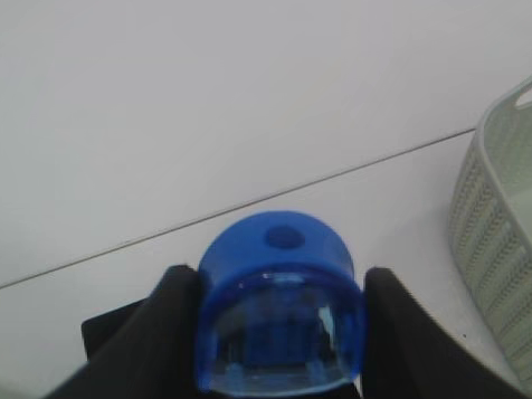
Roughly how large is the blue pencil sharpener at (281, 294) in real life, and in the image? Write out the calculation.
Actual span ~ 3.8 cm
Edges: (278, 396), (285, 211)
Span in pixels = sqrt((285 - 278)**2 + (396 - 211)**2) = 185 px
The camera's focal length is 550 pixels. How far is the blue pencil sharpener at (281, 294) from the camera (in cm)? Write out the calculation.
Distance = focal length * actual span / span in pixels = 550 * 3.8 / 185 = 11.3 cm
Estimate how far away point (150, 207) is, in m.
0.316
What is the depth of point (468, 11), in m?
0.417
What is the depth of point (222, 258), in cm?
10.6
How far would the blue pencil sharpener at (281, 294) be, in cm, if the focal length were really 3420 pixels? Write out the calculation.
Distance = focal length * actual span / span in pixels = 3420 * 3.8 / 185 = 70.2 cm
